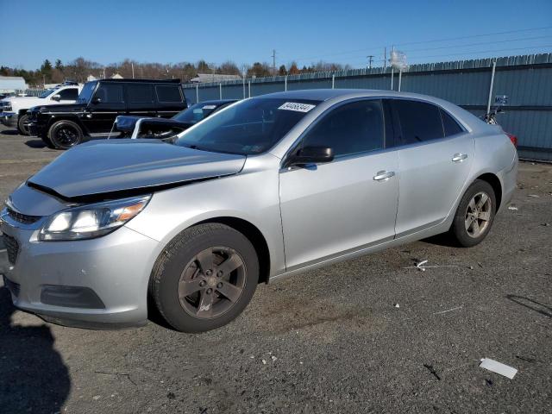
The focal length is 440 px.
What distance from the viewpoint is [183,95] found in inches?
560

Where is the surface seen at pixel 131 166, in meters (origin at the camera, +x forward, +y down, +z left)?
(2.93, -0.27, 0.96)

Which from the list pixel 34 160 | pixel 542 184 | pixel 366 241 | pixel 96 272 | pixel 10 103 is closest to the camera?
pixel 96 272

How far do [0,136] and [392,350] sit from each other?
780 inches

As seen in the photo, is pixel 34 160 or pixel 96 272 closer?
pixel 96 272

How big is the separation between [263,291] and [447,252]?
6.86ft

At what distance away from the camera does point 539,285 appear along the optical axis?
376 centimetres

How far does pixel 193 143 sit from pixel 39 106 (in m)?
11.9

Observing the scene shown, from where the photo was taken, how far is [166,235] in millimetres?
2604

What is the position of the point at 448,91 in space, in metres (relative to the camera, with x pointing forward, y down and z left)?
(13.24, -3.45, -5.16)

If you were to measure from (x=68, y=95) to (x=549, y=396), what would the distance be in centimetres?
1852

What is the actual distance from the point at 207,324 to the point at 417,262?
7.55 ft

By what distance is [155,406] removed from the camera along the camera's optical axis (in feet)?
7.50

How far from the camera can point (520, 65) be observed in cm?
1155

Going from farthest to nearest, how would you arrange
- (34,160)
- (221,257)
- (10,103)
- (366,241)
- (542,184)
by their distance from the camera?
(10,103) > (34,160) > (542,184) > (366,241) > (221,257)

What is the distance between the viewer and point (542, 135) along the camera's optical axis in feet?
37.2

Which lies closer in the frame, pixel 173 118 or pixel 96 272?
pixel 96 272

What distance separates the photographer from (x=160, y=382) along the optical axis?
8.13 feet

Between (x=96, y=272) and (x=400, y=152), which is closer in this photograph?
(x=96, y=272)

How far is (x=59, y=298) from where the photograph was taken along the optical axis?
254 centimetres

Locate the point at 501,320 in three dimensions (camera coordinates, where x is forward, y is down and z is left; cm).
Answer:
(317, 82, -162)

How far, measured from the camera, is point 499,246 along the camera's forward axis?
4.79m

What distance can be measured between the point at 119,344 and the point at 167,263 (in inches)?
27.7
